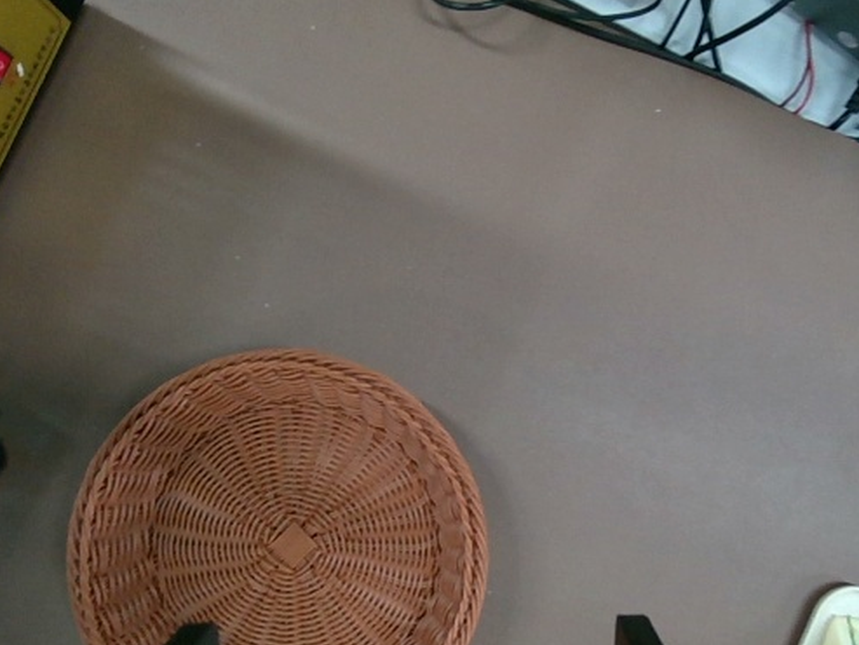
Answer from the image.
The reddish-brown basket at pixel [277, 499] sideways from the fingers: how far in cm? Round it. left 17 cm
The reddish-brown basket at pixel [277, 499] — how far ahead of the fingertips along the approach axis in cm? Round it. 34 cm
